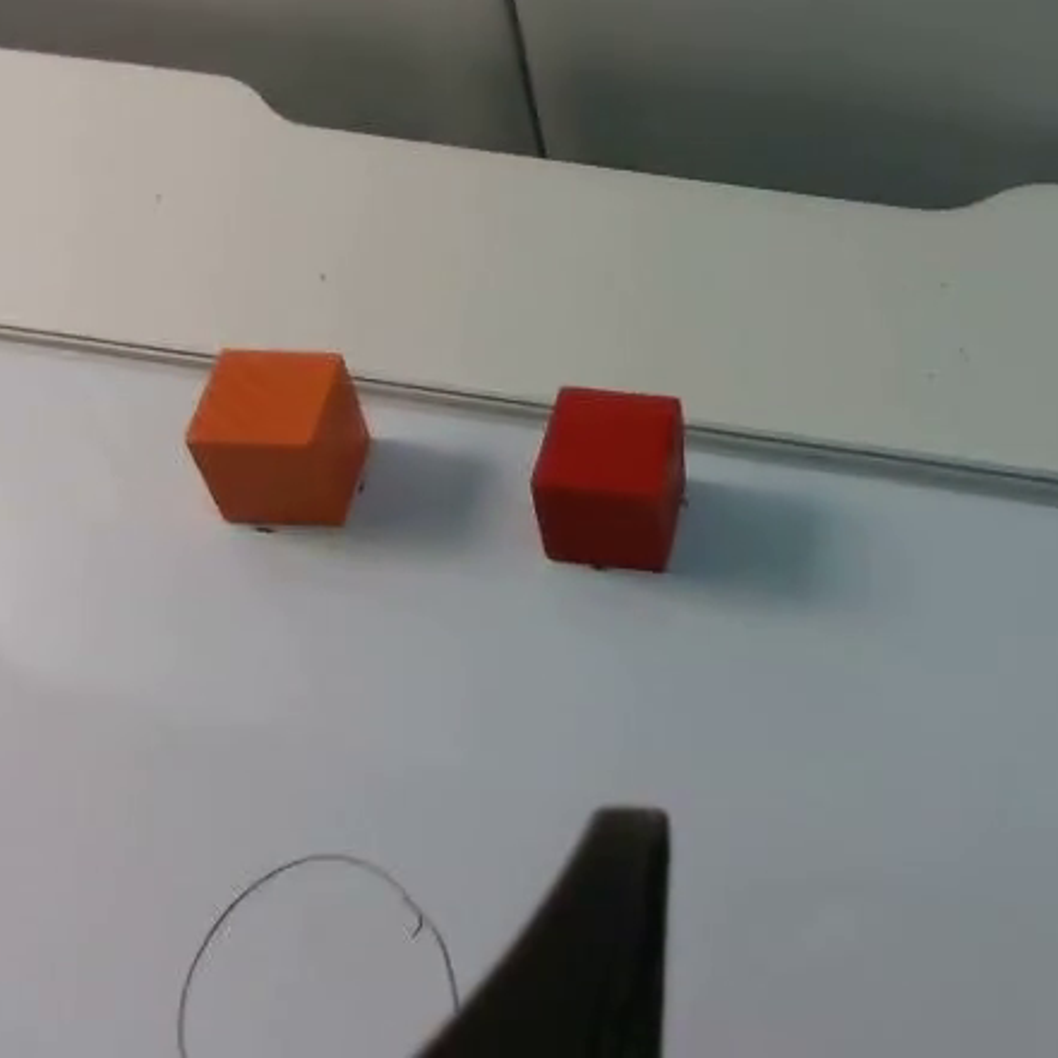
> Measure the width of the red cube at (612,481) from the image. A rough figure will do.
6cm
> Tell me how wide the orange cube at (277,437) is. A rough figure will do.
7cm
> I'd like to know the distance between the red cube at (612,481) and the orange cube at (277,437). A rough figure will do.
13cm
> Along the viewing direction, how far away is the red cube at (612,481)? A rough figure will do.
54cm
> Quick one: depth of the circle at (325,953)? A rough figure will do.
49cm
